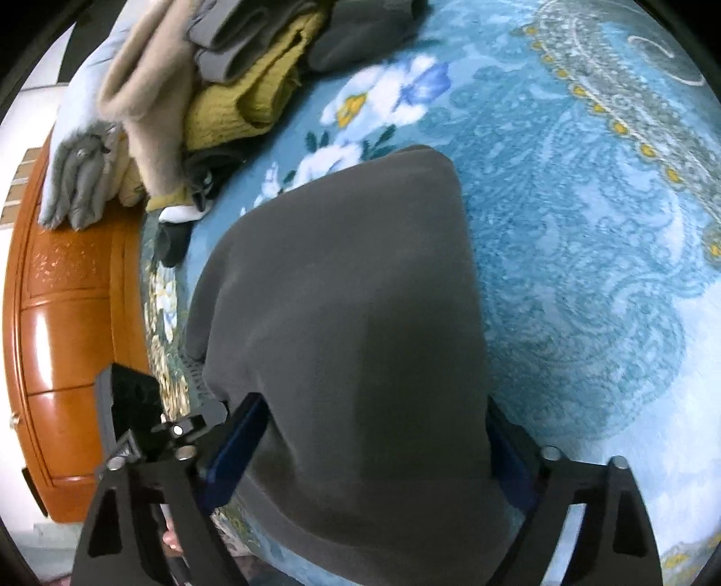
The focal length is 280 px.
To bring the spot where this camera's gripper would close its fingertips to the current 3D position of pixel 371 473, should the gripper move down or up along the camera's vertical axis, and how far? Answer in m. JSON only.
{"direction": "down", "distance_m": 0.022}

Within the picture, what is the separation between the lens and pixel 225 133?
18.0cm

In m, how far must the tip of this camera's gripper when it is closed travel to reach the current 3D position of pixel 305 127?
0.205

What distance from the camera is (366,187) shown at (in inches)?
4.34

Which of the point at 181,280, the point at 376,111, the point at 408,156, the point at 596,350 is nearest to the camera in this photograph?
the point at 596,350

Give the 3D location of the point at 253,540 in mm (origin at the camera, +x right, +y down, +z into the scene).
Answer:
(-195, 390, 335)

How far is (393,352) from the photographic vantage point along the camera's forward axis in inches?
3.76

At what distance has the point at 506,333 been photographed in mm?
112

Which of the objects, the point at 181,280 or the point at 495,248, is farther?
the point at 181,280

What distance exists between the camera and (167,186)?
22.0cm

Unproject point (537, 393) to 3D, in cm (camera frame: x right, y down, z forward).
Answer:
(7.7, 3.5, 10.3)

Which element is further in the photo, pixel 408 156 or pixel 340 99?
pixel 340 99

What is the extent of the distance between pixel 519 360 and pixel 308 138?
210 mm

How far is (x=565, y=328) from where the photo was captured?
0.310 feet

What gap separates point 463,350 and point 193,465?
0.099 metres

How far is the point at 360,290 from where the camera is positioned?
0.100m

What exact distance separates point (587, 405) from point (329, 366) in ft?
0.370

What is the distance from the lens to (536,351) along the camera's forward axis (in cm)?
10.3

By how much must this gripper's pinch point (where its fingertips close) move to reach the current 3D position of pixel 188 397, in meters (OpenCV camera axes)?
(-0.325, 0.112, 0.289)

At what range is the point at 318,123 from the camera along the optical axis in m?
0.175

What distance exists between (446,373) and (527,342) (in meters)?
0.045

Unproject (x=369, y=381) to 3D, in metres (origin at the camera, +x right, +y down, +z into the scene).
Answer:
(0.001, 0.023, 0.095)

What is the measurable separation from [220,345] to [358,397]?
9.1cm

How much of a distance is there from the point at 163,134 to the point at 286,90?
12.7 cm

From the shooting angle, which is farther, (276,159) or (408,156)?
(276,159)

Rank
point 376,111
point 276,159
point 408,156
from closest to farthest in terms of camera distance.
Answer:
point 408,156 → point 376,111 → point 276,159

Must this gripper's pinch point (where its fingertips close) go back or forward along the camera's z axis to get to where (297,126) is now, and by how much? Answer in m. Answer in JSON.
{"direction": "forward", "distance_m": 0.060}
